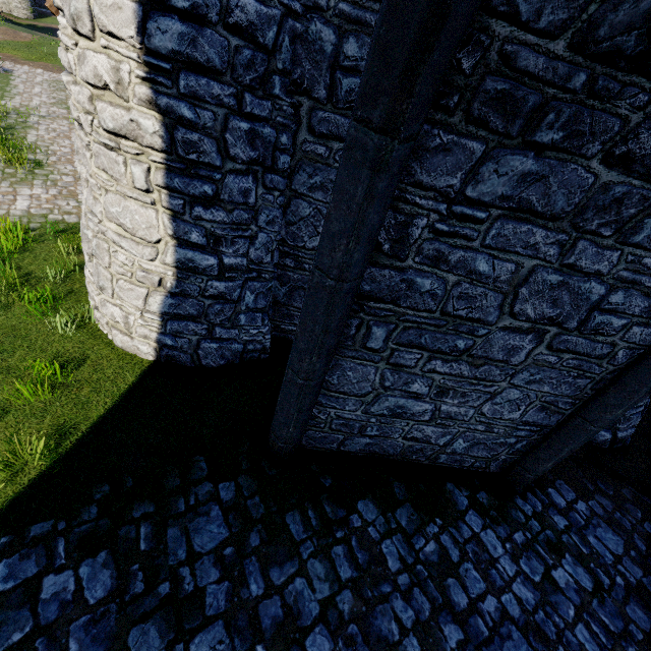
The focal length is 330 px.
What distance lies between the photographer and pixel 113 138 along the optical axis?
3.99m

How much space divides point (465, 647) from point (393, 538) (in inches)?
49.2

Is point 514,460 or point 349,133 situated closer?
point 349,133

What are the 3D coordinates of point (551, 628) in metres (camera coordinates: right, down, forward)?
(2.83, 3.79, 4.07)

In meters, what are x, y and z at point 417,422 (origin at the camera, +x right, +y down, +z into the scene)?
(1.31, 1.38, 4.63)

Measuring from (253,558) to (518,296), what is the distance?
413cm

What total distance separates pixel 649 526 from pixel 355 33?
8837mm

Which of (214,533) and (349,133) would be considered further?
(214,533)

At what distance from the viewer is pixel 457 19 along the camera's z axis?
1.73 metres

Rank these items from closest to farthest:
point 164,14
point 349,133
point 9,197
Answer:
point 349,133 → point 164,14 → point 9,197

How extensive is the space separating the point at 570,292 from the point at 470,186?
1654mm

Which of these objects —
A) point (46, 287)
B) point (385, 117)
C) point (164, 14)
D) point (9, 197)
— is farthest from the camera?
point (9, 197)

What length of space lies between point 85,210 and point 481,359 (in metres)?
5.96

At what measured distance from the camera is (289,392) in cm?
394

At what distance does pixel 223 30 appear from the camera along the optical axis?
3.53 metres

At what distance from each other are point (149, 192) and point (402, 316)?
3.63 metres

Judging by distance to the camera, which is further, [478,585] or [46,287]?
[46,287]

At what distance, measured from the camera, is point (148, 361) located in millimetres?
5520

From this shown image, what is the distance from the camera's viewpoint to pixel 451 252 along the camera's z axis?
9.79 ft

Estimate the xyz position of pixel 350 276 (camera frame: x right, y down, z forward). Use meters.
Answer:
(0.22, -0.43, 2.86)

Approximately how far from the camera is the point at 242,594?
3.52m

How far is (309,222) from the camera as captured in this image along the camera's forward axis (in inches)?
207

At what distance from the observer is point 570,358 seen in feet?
12.7
